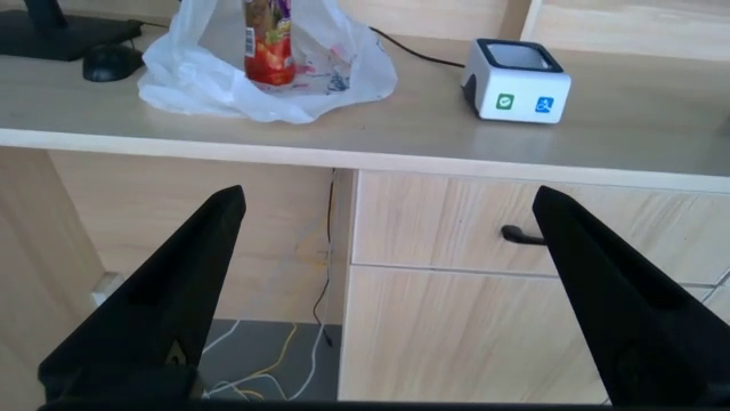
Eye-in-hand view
> What's the camera depth reading for the drawers at (456, 234), in m?
~0.411 m.
> How far into the scene is the surface at (197, 18), counting from the camera, in m?
~0.430 m.
> Say the depth of the surface at (153, 106). I need it in m.
~0.398 m.
> closest to cam between the surface at (658, 31) and the surface at (322, 324)?
The surface at (658, 31).
